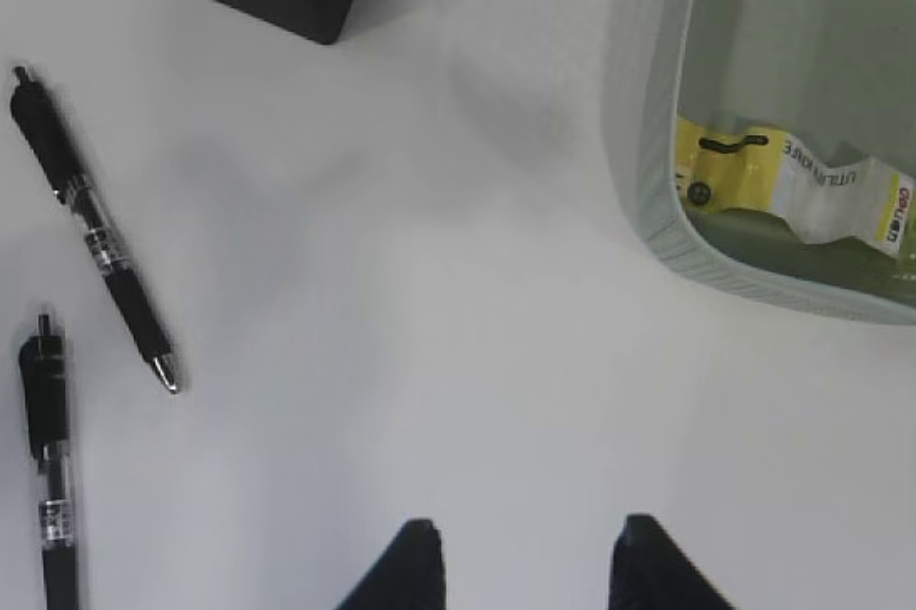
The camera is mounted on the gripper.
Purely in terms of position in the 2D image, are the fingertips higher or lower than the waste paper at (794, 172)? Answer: lower
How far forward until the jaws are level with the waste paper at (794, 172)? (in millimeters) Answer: 259 millimeters
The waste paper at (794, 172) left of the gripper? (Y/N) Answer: N
